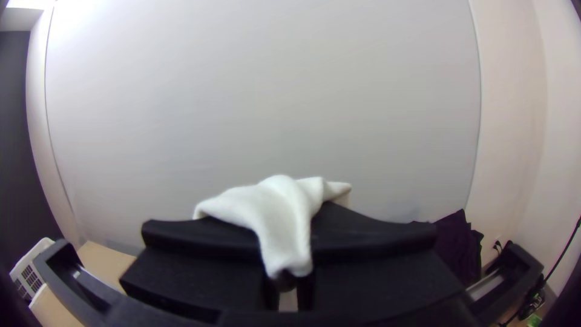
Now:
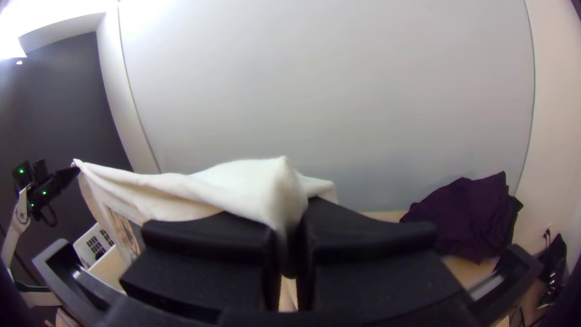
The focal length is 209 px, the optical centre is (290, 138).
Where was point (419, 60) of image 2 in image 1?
[366, 100]
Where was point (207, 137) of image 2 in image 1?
[119, 179]
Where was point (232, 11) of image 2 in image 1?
[160, 27]
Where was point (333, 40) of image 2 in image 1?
[269, 72]
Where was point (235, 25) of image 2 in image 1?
[159, 44]
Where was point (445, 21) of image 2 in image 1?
[399, 57]
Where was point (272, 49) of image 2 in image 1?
[196, 78]
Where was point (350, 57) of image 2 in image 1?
[287, 93]
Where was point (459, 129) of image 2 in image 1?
[405, 171]
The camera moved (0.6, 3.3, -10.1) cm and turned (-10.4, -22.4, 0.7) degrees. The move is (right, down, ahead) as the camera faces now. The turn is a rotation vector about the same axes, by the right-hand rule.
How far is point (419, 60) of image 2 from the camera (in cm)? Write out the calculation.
In image 1: (366, 100)
Lens distortion: too large to triangulate
Depth ≈ 45.0 cm
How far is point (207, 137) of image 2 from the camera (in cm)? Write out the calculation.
In image 1: (119, 179)
Lens distortion: too large to triangulate
Depth ≈ 83.1 cm
